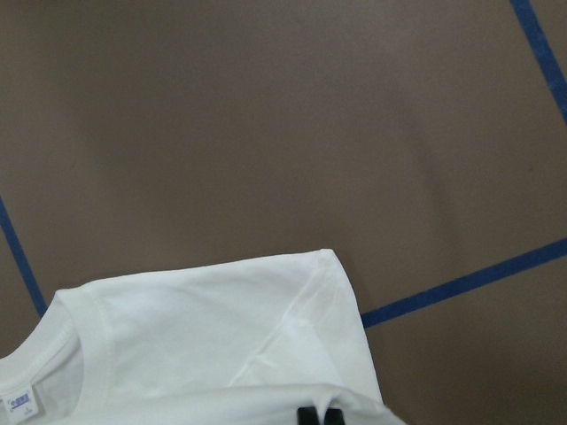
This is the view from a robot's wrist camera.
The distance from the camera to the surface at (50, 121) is 12 inches.
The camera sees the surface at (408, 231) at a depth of 11 inches.
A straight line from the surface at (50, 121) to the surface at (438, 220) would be 11 inches long.
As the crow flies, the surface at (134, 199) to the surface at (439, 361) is 9 inches.
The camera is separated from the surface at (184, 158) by 12 inches.
